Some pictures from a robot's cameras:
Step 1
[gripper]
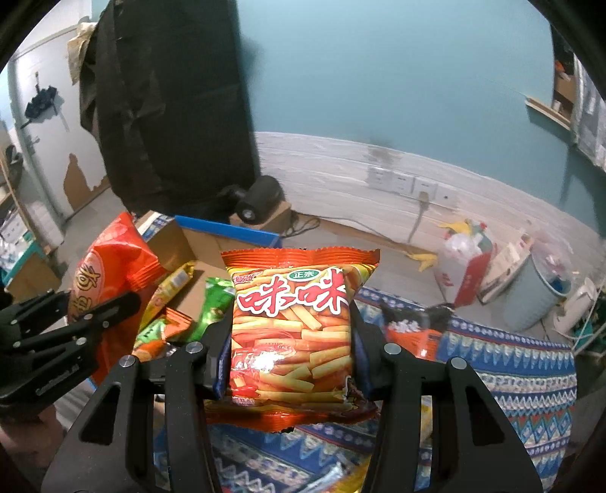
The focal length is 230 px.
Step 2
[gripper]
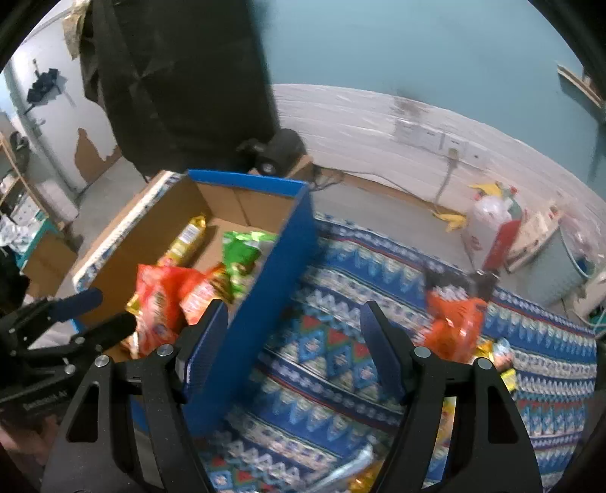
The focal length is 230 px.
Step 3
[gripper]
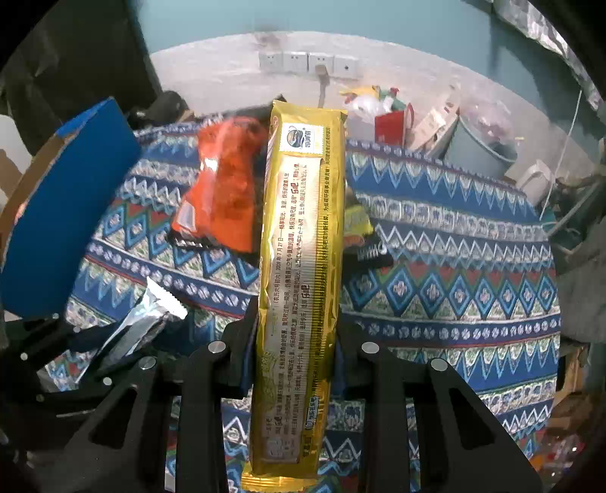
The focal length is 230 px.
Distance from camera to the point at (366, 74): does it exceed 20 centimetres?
yes

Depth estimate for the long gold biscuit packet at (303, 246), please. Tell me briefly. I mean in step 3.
About 8.7 centimetres from the camera.

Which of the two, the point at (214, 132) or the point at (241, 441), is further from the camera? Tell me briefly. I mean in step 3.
The point at (214, 132), I'd say.

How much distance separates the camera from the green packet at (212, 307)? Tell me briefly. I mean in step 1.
Around 29.3 centimetres.

